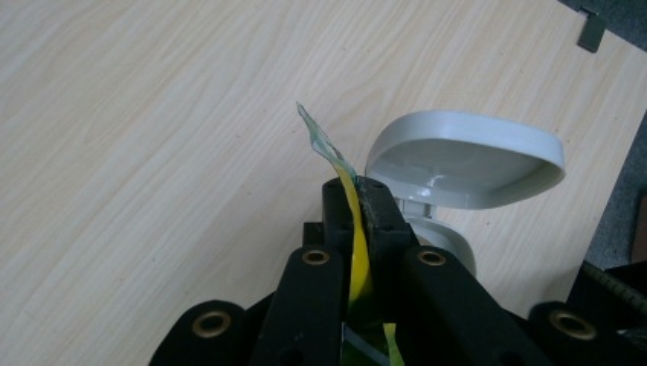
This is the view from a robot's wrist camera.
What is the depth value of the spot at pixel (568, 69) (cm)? 33.8 cm
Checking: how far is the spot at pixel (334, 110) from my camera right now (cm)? 30.7 cm
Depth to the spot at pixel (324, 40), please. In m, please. 0.324 m
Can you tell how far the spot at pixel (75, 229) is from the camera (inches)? 10.4 in
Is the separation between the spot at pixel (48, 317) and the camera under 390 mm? yep
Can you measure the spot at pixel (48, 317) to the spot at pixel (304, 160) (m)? 0.230 m
